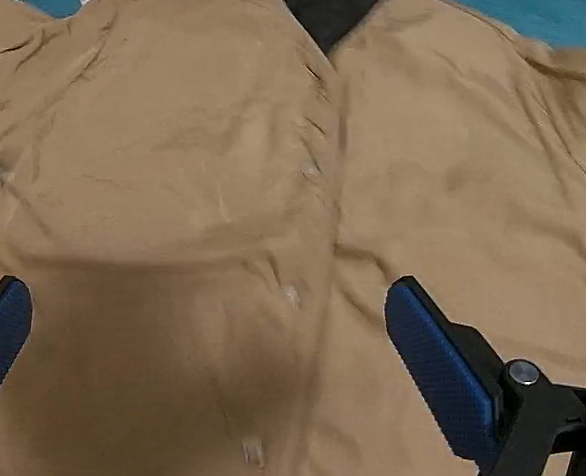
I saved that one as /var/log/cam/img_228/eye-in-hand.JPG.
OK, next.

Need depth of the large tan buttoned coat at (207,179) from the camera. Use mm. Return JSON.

{"value_mm": 274}

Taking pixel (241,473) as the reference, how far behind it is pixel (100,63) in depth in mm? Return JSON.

{"value_mm": 107}

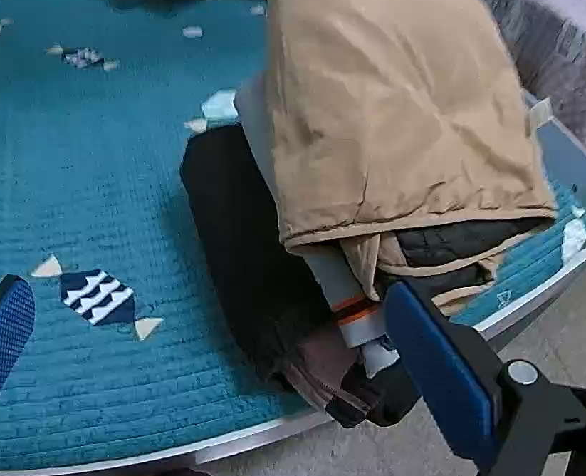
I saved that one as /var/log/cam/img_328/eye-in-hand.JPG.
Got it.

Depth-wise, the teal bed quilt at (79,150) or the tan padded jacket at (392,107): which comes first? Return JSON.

{"value": "tan padded jacket"}

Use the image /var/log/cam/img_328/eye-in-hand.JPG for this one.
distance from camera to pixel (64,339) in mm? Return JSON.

{"value_mm": 393}

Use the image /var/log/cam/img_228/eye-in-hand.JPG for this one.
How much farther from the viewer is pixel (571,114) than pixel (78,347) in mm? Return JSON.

{"value_mm": 76}

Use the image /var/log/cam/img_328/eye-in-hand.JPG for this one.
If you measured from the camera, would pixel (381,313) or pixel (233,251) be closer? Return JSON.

{"value": "pixel (381,313)"}

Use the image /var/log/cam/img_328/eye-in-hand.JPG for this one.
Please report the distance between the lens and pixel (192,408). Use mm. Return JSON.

{"value_mm": 385}

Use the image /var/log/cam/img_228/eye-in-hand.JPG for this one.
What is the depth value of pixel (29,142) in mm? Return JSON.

{"value_mm": 268}

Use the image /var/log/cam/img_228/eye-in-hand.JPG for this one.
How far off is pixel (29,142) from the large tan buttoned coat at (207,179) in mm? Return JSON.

{"value_mm": 137}

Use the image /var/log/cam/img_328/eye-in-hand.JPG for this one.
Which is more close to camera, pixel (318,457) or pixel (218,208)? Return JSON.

{"value": "pixel (218,208)"}

